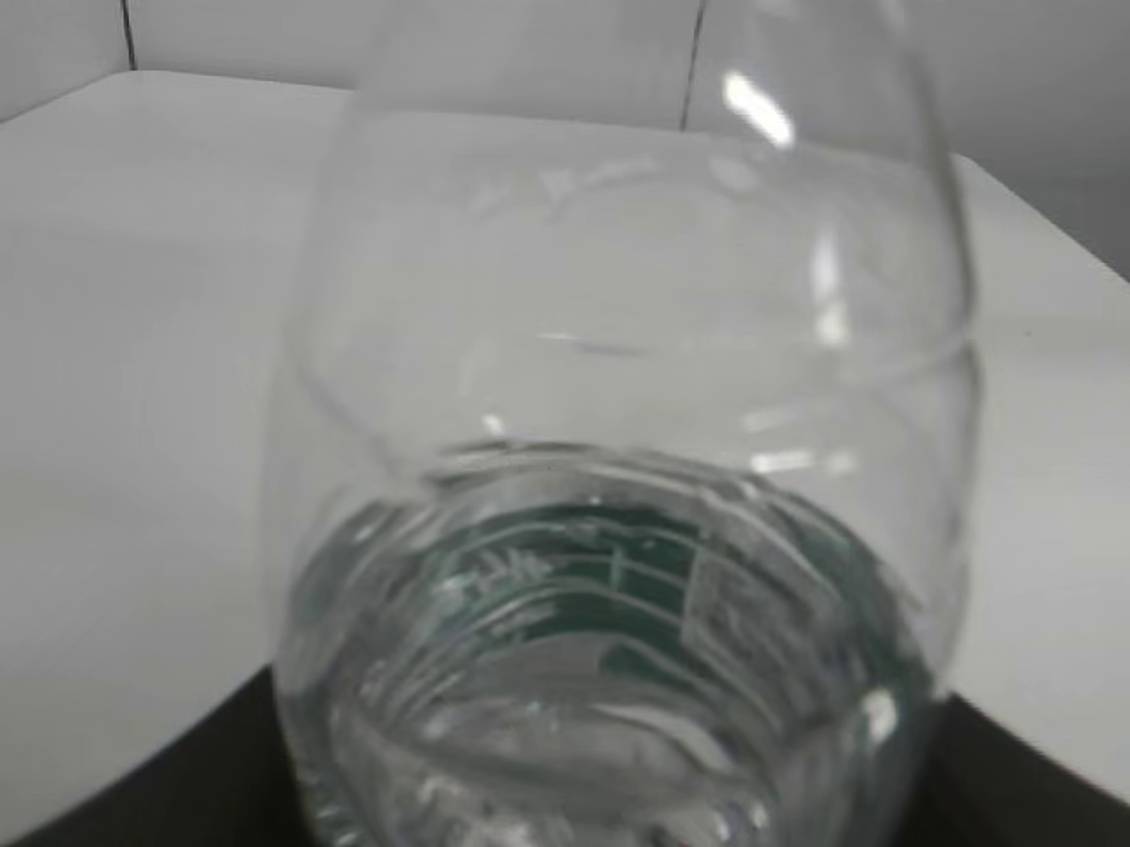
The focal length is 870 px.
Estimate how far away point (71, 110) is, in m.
0.558
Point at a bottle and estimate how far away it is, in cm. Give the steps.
Location: (618, 442)
Edge pixels: (279, 423), (975, 423)
Apparent span = 975 − 279 = 696 px
Actual span ≈ 24.2 cm
Distance from the camera = focal length × actual span / apparent span = 870 × 24.2 / 696 = 30.2 cm
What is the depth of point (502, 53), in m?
0.613
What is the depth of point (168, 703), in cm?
18.4
